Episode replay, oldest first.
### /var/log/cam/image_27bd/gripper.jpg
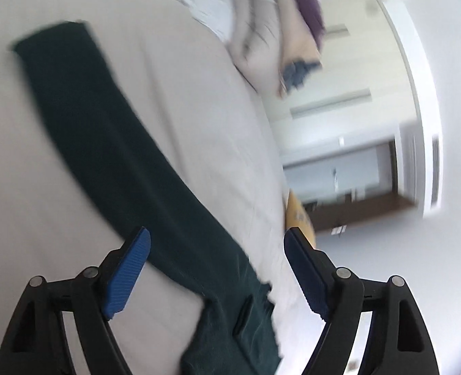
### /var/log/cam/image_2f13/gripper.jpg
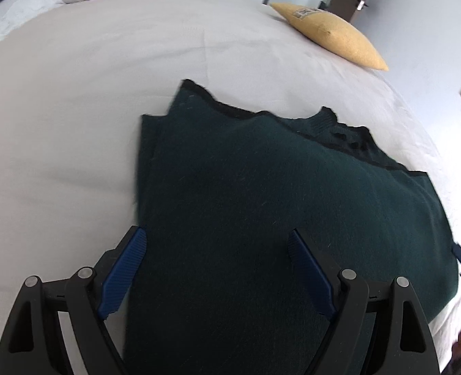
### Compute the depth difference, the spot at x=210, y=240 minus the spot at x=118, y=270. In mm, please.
50

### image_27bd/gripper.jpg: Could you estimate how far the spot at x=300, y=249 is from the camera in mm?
92

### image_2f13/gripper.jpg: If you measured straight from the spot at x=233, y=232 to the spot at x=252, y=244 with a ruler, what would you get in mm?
14

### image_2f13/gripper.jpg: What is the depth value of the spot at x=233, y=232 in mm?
128

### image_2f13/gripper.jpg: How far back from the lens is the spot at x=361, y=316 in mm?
50

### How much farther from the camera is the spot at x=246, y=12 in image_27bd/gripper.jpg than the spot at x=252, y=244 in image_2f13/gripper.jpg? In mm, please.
710

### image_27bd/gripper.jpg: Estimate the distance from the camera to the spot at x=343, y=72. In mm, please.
1911

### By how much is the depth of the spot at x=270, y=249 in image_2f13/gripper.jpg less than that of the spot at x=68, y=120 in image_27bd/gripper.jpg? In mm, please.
20

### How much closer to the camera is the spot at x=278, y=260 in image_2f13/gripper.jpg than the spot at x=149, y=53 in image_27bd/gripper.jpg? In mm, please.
179

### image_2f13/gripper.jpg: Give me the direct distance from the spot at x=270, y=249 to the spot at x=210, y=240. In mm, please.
37

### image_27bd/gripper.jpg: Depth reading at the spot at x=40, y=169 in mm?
120

